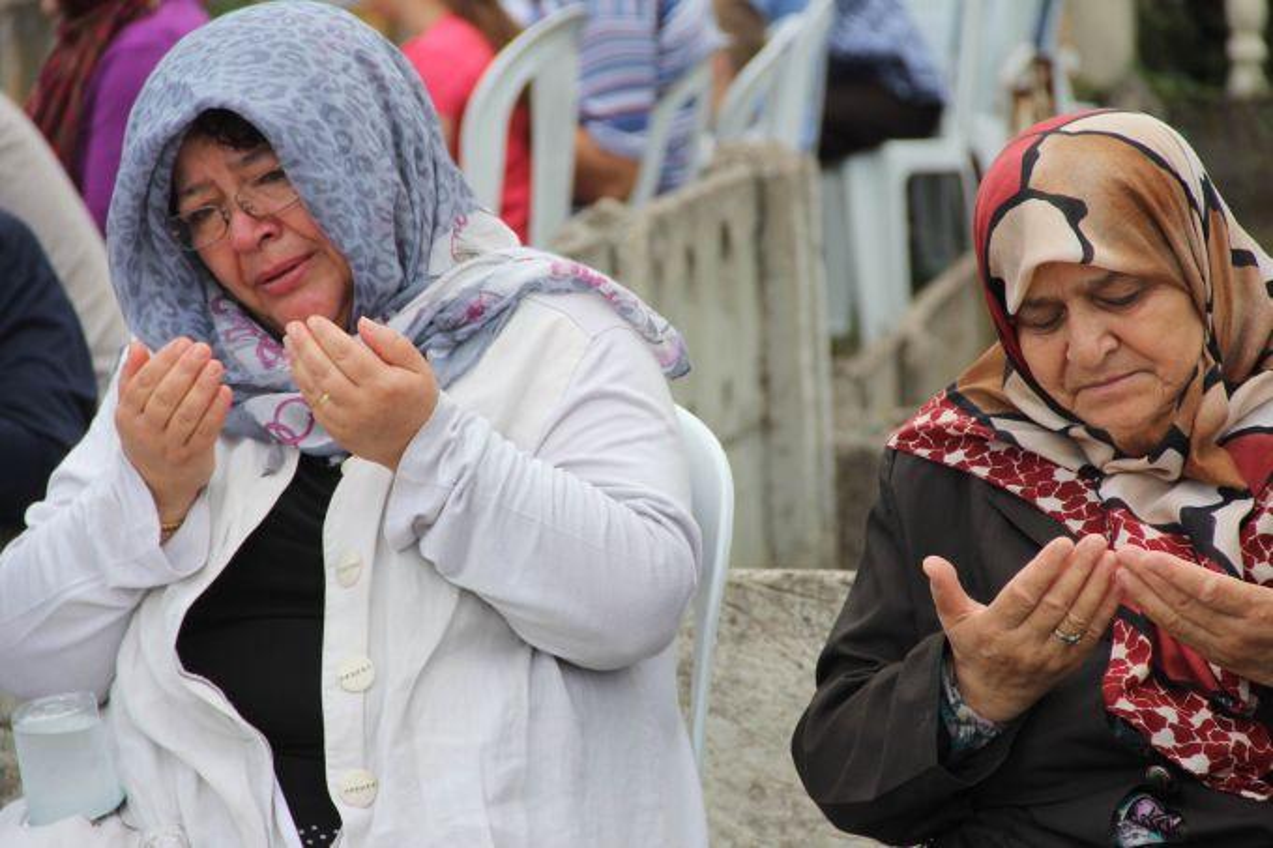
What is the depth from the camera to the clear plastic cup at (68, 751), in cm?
564.5
